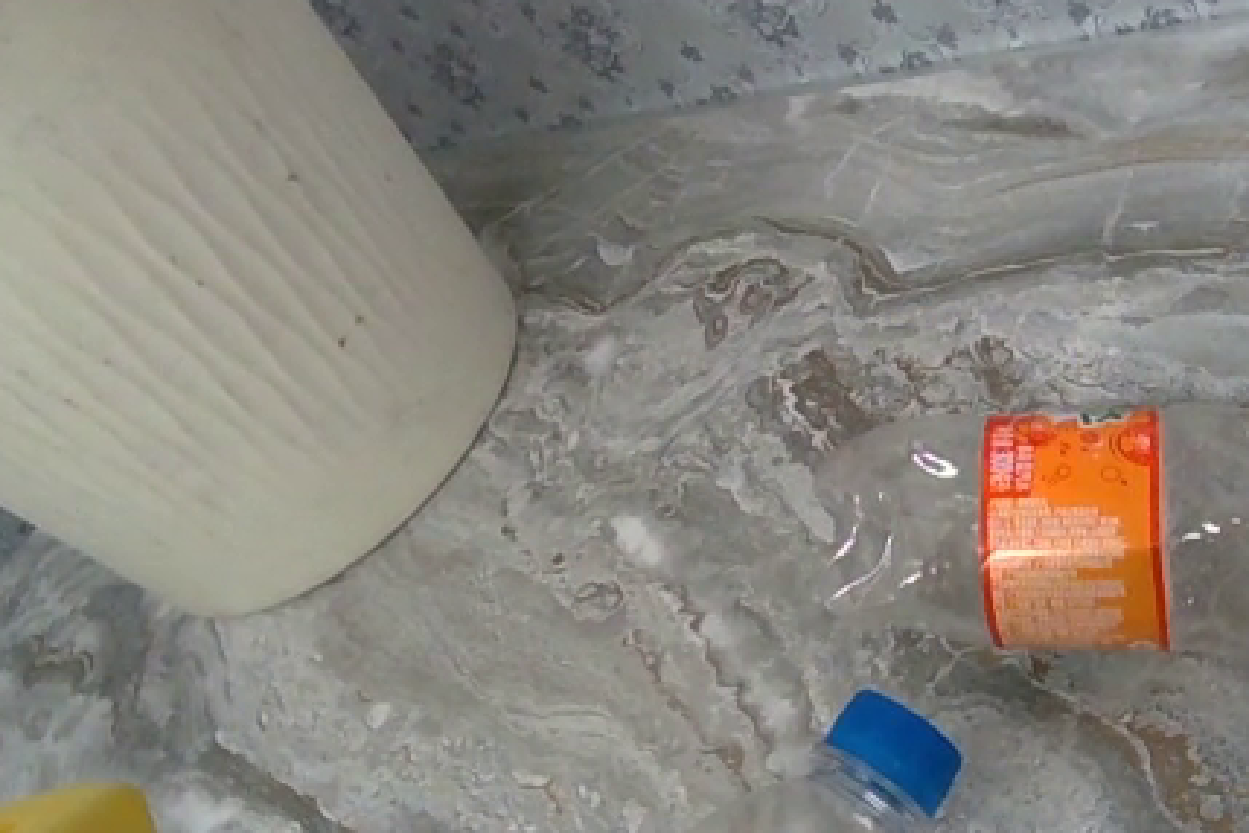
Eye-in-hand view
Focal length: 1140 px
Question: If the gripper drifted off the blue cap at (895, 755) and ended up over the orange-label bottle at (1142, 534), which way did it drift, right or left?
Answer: Right

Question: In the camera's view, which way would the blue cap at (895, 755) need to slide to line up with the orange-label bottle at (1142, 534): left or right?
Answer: Right

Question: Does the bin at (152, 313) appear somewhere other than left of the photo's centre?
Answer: No

